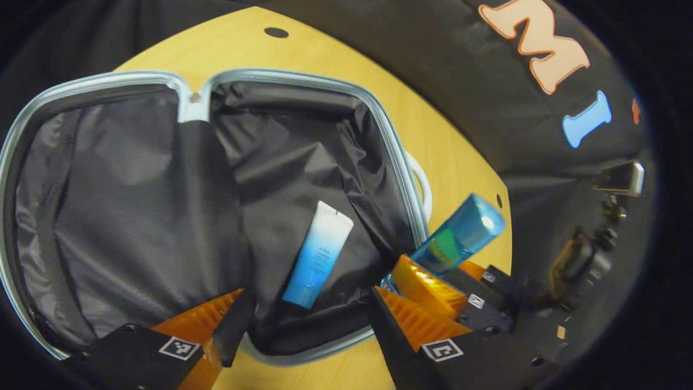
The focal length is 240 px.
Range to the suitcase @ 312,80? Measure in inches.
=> ~9.5 in.
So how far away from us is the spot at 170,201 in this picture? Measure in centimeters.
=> ~13.6 cm.
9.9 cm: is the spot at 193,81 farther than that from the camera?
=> Yes.
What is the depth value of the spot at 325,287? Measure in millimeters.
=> ~234 mm.
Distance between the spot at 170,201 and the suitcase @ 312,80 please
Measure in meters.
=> ~0.214 m.
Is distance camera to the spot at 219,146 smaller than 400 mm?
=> Yes.
